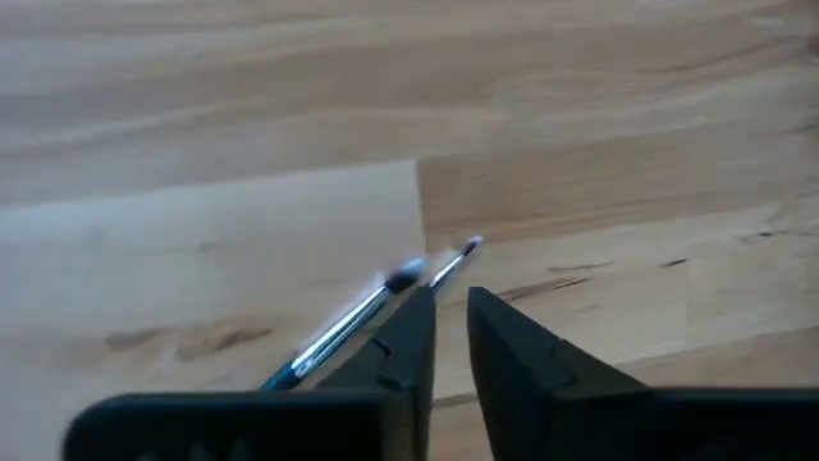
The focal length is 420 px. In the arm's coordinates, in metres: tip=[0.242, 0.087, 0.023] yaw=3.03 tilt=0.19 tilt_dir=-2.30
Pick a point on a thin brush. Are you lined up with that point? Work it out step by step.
Thin brush: at (311, 357)
Spot straight below the gripper: (435, 262)
Offset right in the picture ≈ -0.044 m
Offset up in the picture ≈ -0.031 m
Picture right, in the arm's axes = (cos(yaw), sin(yaw)) = (cos(3.03), sin(3.03)) = (-0.994, 0.111)
Picture up, in the arm's axes = (-sin(yaw), cos(yaw)) = (-0.111, -0.994)
Move = offset right · picture right + offset up · picture up = -0.044 · (-0.994, 0.111) + (-0.031) · (-0.111, -0.994) = (0.047, 0.026) m
Goal = tip + move = (0.242, 0.087) + (0.047, 0.026) = (0.289, 0.113) m
Length of the move = √(0.047² + 0.026²) = 0.054 m
Lined up (within 0.02 m)? 0.054 ≥ 0.02, so no
